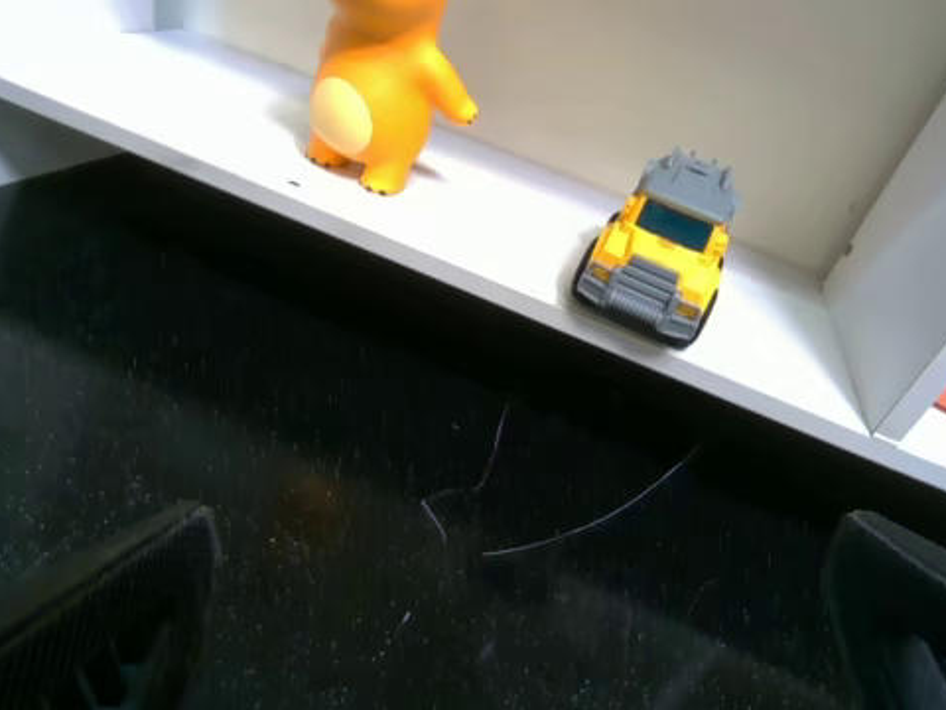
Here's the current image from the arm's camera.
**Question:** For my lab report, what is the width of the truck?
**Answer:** It's about 5.5 centimetres across.

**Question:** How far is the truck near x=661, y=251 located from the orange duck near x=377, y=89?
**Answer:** Close to 16.1 centimetres.

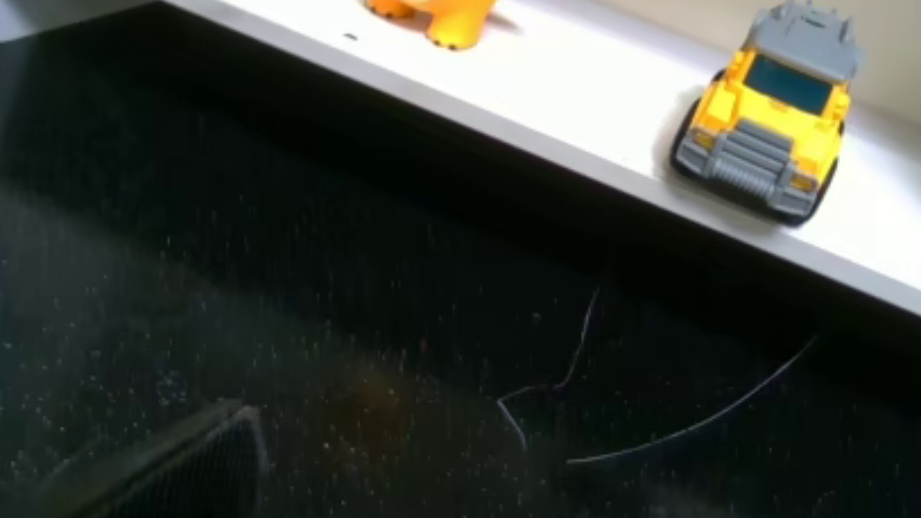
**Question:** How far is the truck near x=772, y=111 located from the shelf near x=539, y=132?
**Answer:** Close to 9.6 centimetres.

